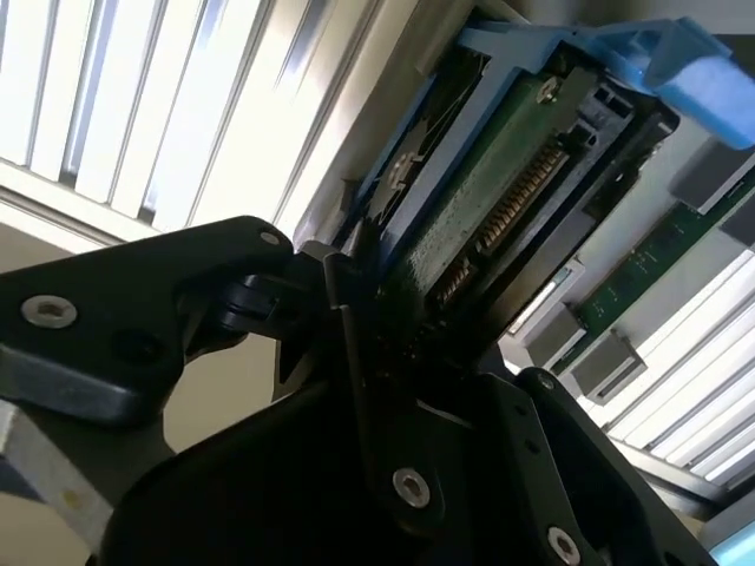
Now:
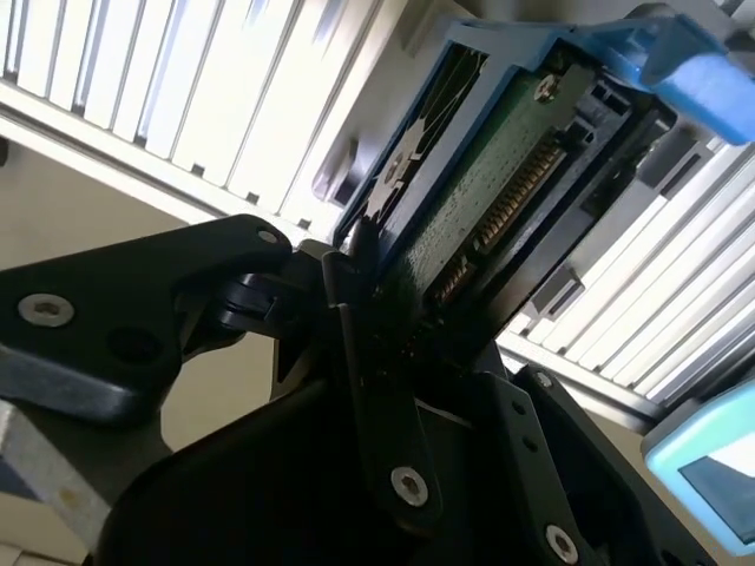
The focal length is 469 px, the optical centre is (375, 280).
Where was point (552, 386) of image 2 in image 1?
on the gripper
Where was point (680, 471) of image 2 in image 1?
out of view
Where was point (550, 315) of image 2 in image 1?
[600, 398]
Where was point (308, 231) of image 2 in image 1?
hidden
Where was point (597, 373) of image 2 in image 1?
[647, 452]
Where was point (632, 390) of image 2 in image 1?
[689, 471]
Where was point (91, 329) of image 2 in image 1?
on the gripper
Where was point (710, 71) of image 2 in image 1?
moved
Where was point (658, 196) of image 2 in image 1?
[743, 251]
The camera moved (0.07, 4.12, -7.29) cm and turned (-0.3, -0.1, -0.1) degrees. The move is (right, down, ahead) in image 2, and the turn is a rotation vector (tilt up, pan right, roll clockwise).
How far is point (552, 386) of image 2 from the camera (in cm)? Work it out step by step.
Match in image 1: it moves with the camera, so can't triangulate
Depth by eye: about 11.5 cm
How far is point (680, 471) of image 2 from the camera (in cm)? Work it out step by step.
Match in image 1: out of view, so can't triangulate
Depth by eye: about 40.4 cm
